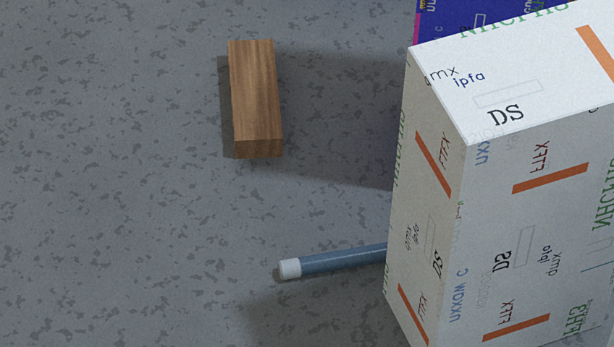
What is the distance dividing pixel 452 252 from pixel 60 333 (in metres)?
0.216

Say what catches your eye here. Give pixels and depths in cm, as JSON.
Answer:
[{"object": "block", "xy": [255, 99], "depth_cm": 84.4}]

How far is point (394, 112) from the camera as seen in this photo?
861 millimetres

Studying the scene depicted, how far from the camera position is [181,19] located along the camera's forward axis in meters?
0.904

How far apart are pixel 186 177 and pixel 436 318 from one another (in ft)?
0.606

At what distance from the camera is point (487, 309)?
714mm

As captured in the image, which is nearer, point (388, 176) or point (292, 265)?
point (292, 265)

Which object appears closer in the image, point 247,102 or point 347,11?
point 247,102

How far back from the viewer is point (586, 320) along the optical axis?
76.1cm

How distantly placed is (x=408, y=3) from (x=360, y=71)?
0.064 meters

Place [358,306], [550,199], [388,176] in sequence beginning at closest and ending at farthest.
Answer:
[550,199]
[358,306]
[388,176]

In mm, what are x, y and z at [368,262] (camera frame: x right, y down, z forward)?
(32, 46, 787)

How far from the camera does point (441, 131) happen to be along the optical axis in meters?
0.632

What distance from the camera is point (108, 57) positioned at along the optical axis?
0.883m

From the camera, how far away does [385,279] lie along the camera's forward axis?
30.32 inches

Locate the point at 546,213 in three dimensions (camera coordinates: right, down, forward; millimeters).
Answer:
(105, 18, 670)

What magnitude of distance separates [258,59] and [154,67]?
0.206 feet

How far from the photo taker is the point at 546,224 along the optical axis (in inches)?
26.64
